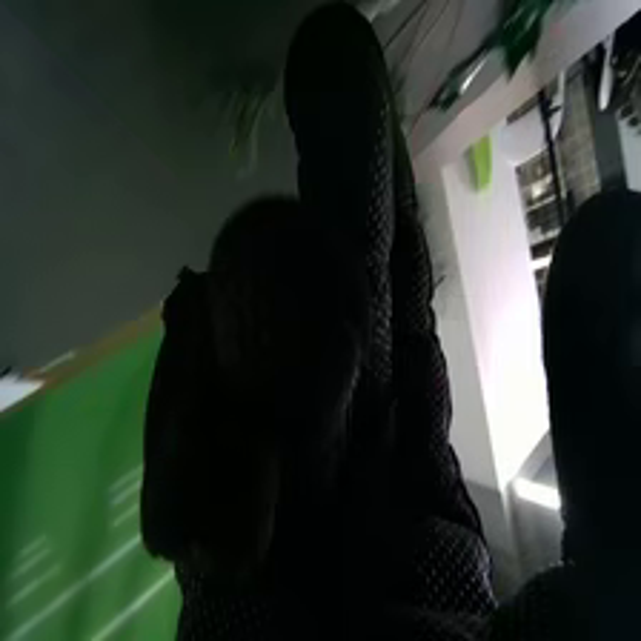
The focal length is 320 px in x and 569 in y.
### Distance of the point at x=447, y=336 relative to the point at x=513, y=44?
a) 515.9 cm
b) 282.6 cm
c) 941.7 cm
b) 282.6 cm

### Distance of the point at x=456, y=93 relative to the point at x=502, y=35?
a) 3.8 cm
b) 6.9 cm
a) 3.8 cm

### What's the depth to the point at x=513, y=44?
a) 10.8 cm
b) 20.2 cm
b) 20.2 cm

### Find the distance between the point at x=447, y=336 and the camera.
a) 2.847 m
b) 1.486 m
a) 2.847 m

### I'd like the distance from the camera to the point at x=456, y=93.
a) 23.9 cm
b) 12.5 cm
a) 23.9 cm

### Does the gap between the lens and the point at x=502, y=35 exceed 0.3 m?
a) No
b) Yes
a) No

